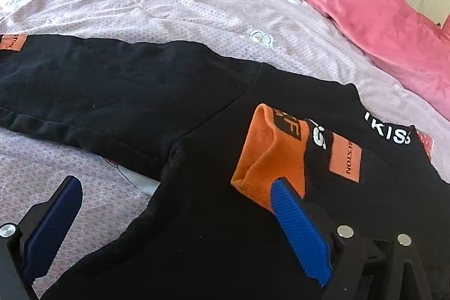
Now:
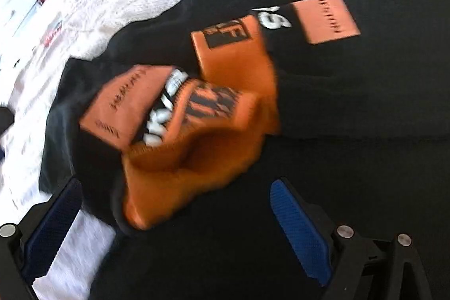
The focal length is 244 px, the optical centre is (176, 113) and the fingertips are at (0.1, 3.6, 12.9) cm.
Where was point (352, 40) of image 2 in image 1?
[352, 183]
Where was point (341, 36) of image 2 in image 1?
[347, 177]
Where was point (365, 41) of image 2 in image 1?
[360, 190]
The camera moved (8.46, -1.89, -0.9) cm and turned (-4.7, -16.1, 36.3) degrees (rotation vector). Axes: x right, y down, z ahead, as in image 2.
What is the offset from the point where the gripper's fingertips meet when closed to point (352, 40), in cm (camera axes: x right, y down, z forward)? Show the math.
In image 1: (352, 183)
Lens distortion: too large to triangulate
Depth by eye ~ 12.8 cm
Right of the camera ~ 12.0 cm
Down from the camera ~ -5.0 cm
Offset = (right, down, depth) - fingertips = (12.0, -5.0, 12.8) - (0.1, 3.6, 12.9) = (11.9, -8.6, -0.1) cm
Between the fingers? no
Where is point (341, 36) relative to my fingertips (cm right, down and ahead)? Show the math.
In image 1: (347, 177)
Lens distortion: too large to triangulate
Depth by eye ~ 13.5 cm
Right of the camera ~ 11.6 cm
Down from the camera ~ -5.4 cm
Offset = (right, down, depth) - fingertips = (11.6, -5.4, 13.5) - (0.1, 3.6, 12.9) = (11.5, -9.0, 0.6) cm
Between the fingers? no
